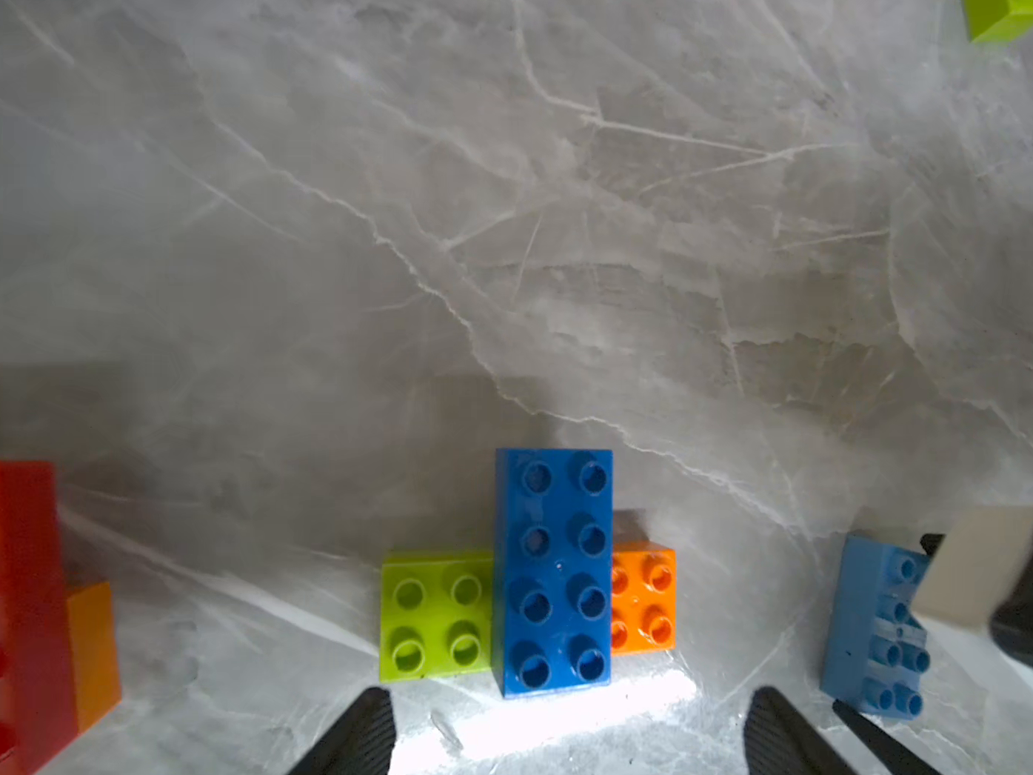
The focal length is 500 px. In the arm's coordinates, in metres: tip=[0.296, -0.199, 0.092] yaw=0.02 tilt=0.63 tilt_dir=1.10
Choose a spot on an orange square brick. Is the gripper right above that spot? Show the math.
Orange square brick: at (641, 599)
Where the gripper would land: (519, 648)
Error right in the image ≈ 0.046 m
Error up in the image ≈ 0.004 m
Image right, in the arm's axes = (cos(yaw), sin(yaw)) = (cos(0.02), sin(0.02)) = (1.000, 0.020)
Image up, in the arm's axes = (-sin(yaw), cos(yaw)) = (-0.020, 1.000)
Move = error right * image right + error up * image up = 0.046 * (1.000, 0.020) + 0.004 * (-0.020, 1.000) = (0.046, 0.005) m
New position = tip + move = (0.296, -0.199) + (0.046, 0.005) = (0.342, -0.194) m
Length of the move = sqrt(0.046^2 + 0.005^2) = 0.046 m
Lined up (within 0.02 m)? 0.046 >= 0.02, so no
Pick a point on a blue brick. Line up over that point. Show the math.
Blue brick: at (554, 573)
Where the gripper would land: (519, 648)
Error right in the image ≈ 0.009 m
Error up in the image ≈ 0.018 m
Image right, in the arm's axes = (cos(yaw), sin(yaw)) = (cos(0.02), sin(0.02)) = (1.000, 0.020)
Image up, in the arm's axes = (-sin(yaw), cos(yaw)) = (-0.020, 1.000)
Move = error right * image right + error up * image up = 0.009 * (1.000, 0.020) + 0.018 * (-0.020, 1.000) = (0.009, 0.018) m
New position = tip + move = (0.296, -0.199) + (0.009, 0.018) = (0.305, -0.181) m
Length of the move = sqrt(0.009^2 + 0.018^2) = 0.02012 m
Lined up already (within 0.02 m)? 0.02012 >= 0.02, so no
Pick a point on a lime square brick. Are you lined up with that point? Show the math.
Lime square brick: at (436, 615)
Where the gripper would land: (519, 648)
Error right in the image ≈ -0.021 m
Error up in the image ≈ 0.005 m
Image right, in the arm's axes = (cos(yaw), sin(yaw)) = (cos(0.02), sin(0.02)) = (1.000, 0.020)
Image up, in the arm's axes = (-sin(yaw), cos(yaw)) = (-0.020, 1.000)
Move = error right * image right + error up * image up = -0.021 * (1.000, 0.020) + 0.005 * (-0.020, 1.000) = (-0.021, 0.005) m
New position = tip + move = (0.296, -0.199) + (-0.021, 0.005) = (0.275, -0.194) m
Length of the move = sqrt((-0.021)^2 + 0.005^2) = 0.022 m
Lined up (within 0.02 m)? 0.022 >= 0.02, so no
